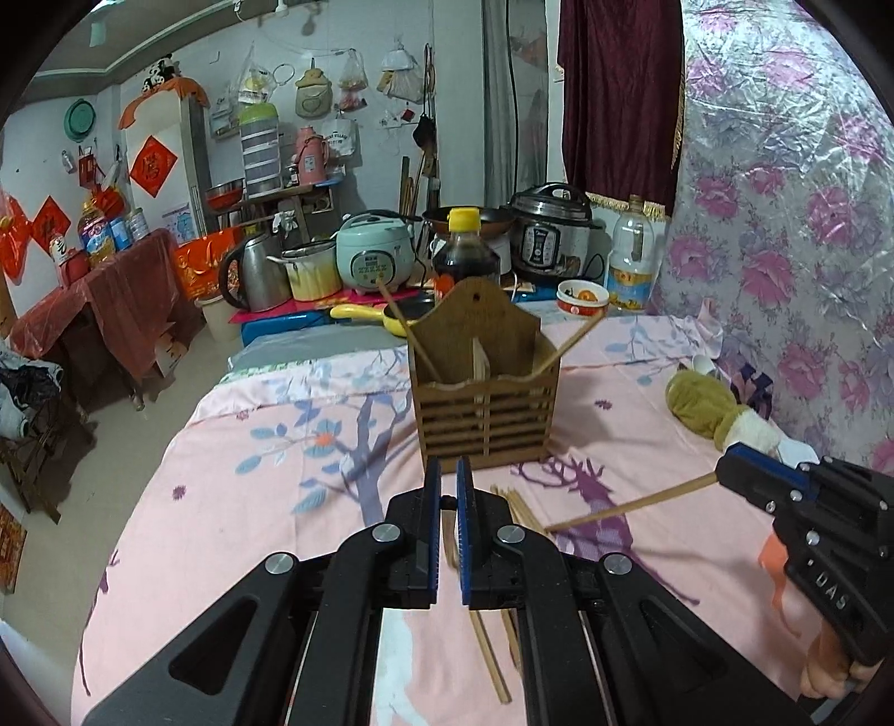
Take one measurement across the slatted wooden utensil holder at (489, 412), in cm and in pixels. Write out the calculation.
Real size ≈ 20.3 cm
Opposite edges: (473, 278), (497, 465)
Size in the image = √((497 − 473)² + (465 − 278)²) = 189 px
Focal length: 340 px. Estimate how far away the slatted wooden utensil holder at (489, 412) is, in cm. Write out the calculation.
Distance = focal length × real size ÷ size in the image = 340 × 20.3 ÷ 189 = 36.5 cm
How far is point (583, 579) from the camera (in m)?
0.06
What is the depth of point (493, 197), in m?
2.06
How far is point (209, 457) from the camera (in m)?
0.39
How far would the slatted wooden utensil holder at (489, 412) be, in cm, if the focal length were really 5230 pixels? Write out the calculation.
Distance = focal length × real size ÷ size in the image = 5230 × 20.3 ÷ 189 = 561.7 cm
